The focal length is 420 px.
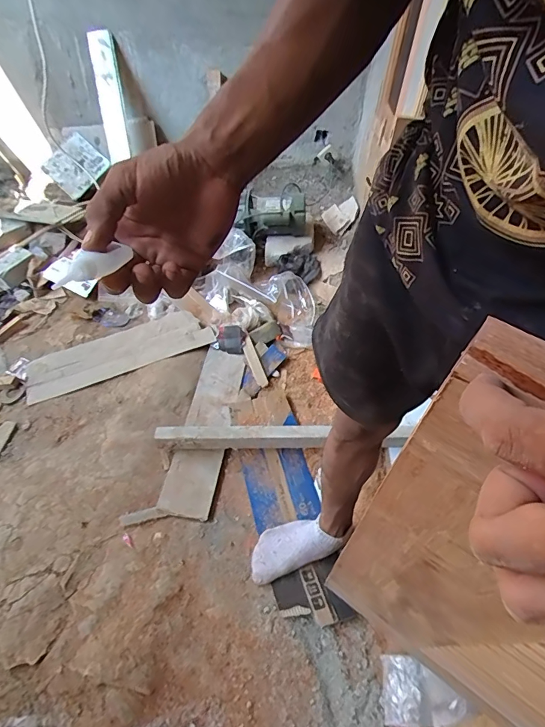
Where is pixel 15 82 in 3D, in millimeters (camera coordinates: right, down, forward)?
(-966, -1056, 1571)

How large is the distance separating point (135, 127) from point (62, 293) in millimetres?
756

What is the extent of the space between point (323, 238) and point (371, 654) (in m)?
1.463

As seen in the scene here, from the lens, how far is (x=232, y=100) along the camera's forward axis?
0.335 meters

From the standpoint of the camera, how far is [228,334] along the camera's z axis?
1.370m

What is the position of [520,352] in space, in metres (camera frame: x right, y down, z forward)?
(0.114, -0.005, 0.193)

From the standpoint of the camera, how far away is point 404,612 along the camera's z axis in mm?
571

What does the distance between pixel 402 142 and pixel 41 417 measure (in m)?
1.162

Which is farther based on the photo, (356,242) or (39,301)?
(39,301)

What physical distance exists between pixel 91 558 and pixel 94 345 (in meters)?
0.681

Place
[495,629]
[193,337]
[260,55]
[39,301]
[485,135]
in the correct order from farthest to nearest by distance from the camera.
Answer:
1. [39,301]
2. [193,337]
3. [495,629]
4. [260,55]
5. [485,135]

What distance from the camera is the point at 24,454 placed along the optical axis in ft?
3.648

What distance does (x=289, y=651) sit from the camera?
844 millimetres

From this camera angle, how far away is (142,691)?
0.760 meters

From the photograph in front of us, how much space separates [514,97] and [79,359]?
1320mm

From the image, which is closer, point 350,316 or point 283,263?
point 350,316

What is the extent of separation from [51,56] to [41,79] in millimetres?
86

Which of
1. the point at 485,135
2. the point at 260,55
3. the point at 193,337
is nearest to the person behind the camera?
the point at 485,135

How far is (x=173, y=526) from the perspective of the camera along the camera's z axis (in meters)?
0.979

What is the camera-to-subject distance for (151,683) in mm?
770

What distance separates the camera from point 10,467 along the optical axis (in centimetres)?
108.4

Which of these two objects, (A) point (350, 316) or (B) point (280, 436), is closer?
(A) point (350, 316)

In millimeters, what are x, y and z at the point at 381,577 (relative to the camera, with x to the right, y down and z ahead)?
(138, 270, 529)
